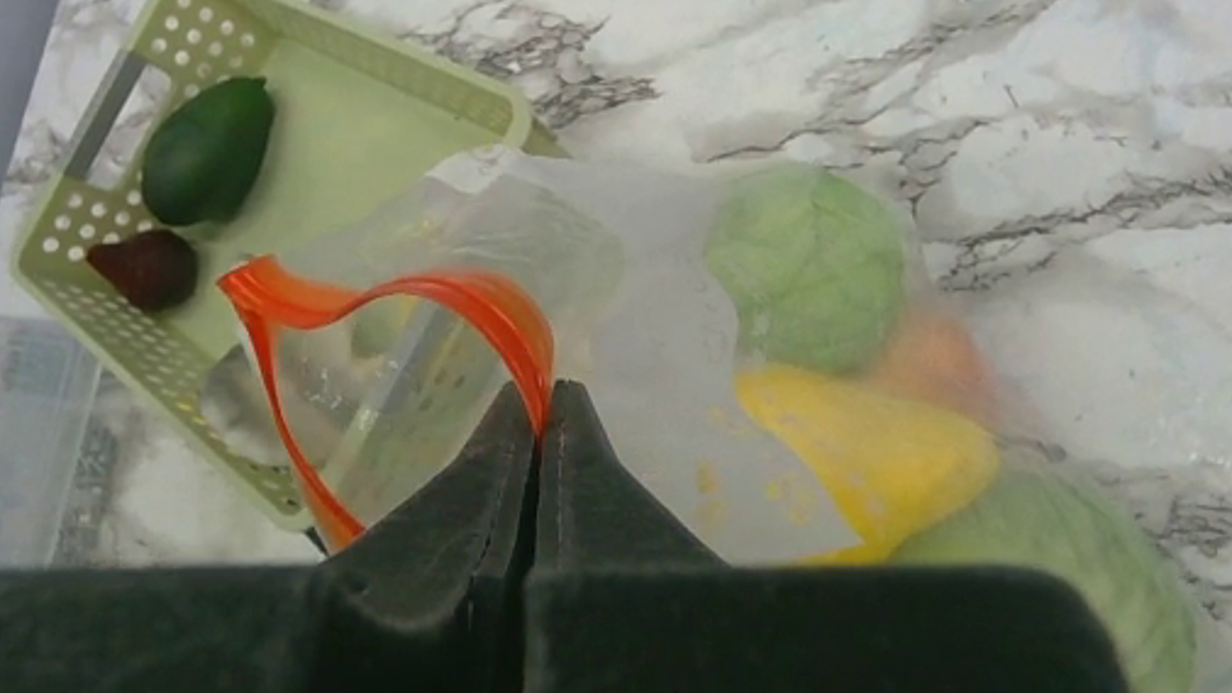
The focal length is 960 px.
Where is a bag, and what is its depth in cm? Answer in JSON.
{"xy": [752, 328], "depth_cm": 33.4}
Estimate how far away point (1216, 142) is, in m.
0.35
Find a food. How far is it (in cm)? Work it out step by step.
Pixel: (203, 152)
Edges: (208, 89), (208, 220)
Span in the image = 220 - 89 = 131 px
True span ≈ 7.6 cm
Distance = focal length * true span / span in the image = 960 * 7.6 / 131 = 55.7 cm
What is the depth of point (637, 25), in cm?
48.4
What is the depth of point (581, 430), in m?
0.12
